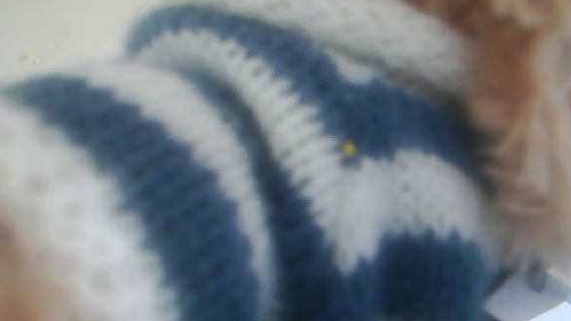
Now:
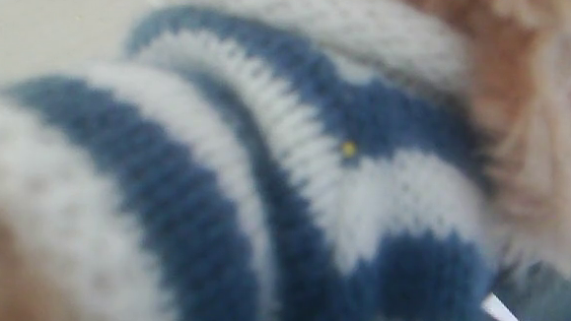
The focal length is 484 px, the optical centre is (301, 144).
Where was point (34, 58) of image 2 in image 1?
out of view
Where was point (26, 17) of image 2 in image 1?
out of view
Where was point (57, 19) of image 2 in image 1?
out of view
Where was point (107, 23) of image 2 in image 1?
out of view
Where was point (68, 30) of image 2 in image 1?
out of view
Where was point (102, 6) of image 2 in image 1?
out of view
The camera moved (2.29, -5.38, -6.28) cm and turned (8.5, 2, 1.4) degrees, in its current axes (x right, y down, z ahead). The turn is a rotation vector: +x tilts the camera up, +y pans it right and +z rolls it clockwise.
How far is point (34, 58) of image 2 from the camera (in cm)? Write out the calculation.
Same point in image 1: out of view, so can't triangulate
Depth by eye: about 19.3 cm
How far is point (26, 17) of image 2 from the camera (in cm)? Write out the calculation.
Same point in image 1: out of view, so can't triangulate
Depth by eye: about 18.7 cm
